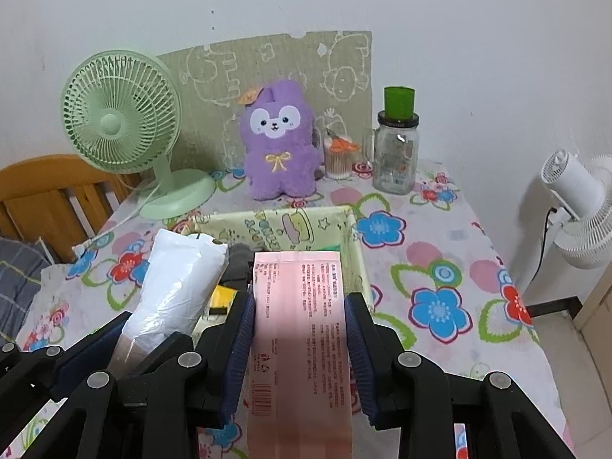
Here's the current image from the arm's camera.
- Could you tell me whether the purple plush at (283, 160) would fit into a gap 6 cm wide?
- Nope
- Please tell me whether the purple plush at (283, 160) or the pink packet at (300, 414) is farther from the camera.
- The purple plush
